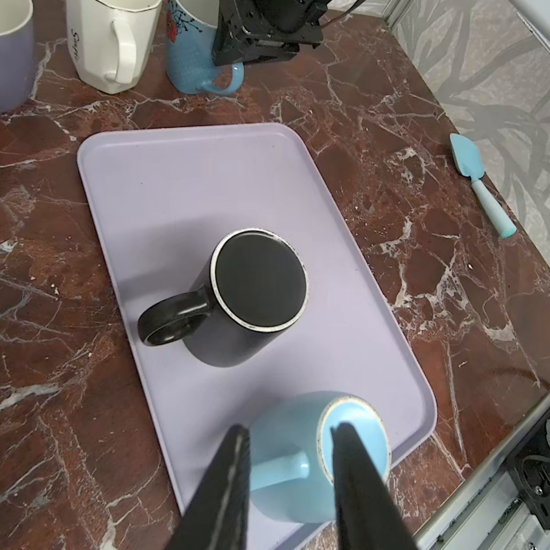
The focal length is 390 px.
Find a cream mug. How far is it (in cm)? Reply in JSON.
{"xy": [109, 12], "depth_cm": 33.7}
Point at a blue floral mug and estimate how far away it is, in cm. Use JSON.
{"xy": [189, 36], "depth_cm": 40.8}
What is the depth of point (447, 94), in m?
0.84
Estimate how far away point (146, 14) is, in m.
0.36
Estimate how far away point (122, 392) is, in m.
0.30
